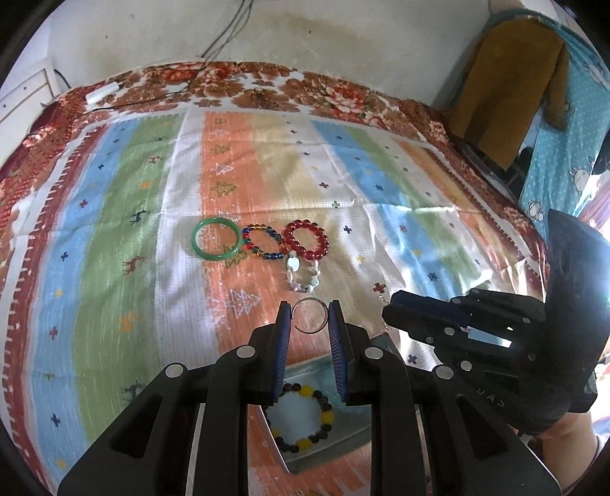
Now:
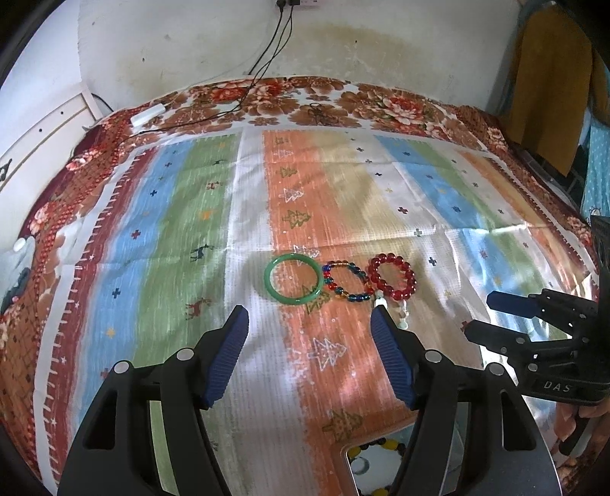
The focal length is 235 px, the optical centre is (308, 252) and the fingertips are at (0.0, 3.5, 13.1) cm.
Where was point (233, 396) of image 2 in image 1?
[160, 341]
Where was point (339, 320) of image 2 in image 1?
[254, 275]
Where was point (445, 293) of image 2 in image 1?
[358, 257]
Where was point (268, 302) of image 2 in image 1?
[193, 258]
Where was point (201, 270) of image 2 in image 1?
[137, 231]
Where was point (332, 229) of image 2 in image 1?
[255, 199]
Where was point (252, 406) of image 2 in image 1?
[176, 348]
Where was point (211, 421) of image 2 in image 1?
[142, 364]
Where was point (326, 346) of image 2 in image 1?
[242, 296]
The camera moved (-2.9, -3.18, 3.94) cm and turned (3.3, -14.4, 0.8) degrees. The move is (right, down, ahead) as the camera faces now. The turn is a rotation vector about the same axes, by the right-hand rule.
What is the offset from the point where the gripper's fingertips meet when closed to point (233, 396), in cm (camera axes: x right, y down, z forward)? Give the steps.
Match in image 1: (160, 341)
Lens distortion: too large to triangulate
Depth by eye ≈ 18.8 cm
Right of the camera ≈ -7.3 cm
Down from the camera ≈ 14.1 cm
Offset = (right, down, depth) − fingertips = (-7.3, 14.1, 18.8) − (0.0, 3.5, 13.1) = (-7.3, 10.6, 5.7) cm
Between the fingers? no
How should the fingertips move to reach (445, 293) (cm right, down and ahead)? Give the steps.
Match in image 1: (358, 257)
Lens distortion: too large to triangulate
Depth by eye ≈ 28.9 cm
Right of the camera ≈ 19.4 cm
Down from the camera ≈ 5.9 cm
Offset = (right, down, depth) − fingertips = (19.4, 5.9, 28.9) − (0.0, 3.5, 13.1) = (19.4, 2.4, 15.8) cm
Between the fingers? no
